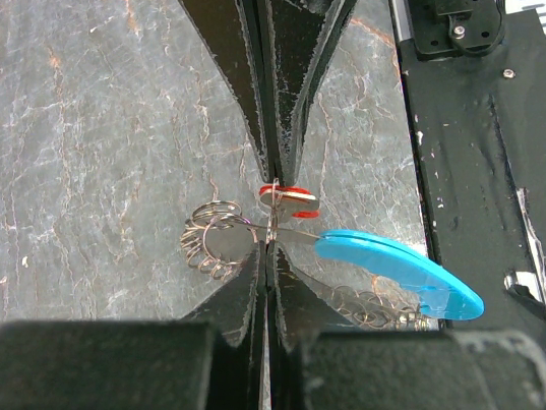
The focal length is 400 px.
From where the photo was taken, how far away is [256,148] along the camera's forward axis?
0.133 meters

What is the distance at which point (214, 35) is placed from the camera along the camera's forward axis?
98 mm

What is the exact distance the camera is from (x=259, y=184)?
337mm

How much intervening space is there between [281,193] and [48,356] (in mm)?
123

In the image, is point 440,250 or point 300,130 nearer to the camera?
point 300,130

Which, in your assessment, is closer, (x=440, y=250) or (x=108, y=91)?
(x=440, y=250)

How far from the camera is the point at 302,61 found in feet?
0.331

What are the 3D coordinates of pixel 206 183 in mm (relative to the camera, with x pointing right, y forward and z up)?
(-58, 348, 19)

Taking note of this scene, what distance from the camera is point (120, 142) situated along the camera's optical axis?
38.5cm

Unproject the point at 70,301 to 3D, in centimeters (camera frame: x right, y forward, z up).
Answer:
(-17.3, 33.9, -8.2)

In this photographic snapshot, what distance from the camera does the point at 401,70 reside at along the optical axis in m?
0.346

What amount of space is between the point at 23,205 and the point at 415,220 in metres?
0.361

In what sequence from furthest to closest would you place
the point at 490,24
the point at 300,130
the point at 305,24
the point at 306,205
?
the point at 490,24
the point at 306,205
the point at 300,130
the point at 305,24

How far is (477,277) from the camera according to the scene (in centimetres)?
27.5

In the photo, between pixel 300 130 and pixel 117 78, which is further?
pixel 117 78

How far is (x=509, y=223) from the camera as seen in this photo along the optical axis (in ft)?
0.921

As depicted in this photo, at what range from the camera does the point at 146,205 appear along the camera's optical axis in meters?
0.354

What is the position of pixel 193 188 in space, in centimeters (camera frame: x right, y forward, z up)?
(-6.9, 34.9, 1.4)

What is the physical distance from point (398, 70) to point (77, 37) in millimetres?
357

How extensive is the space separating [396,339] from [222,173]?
1.057 feet

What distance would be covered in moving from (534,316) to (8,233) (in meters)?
0.442

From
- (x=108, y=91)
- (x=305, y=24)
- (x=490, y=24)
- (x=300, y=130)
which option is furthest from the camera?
(x=108, y=91)

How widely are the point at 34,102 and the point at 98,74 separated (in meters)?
0.079
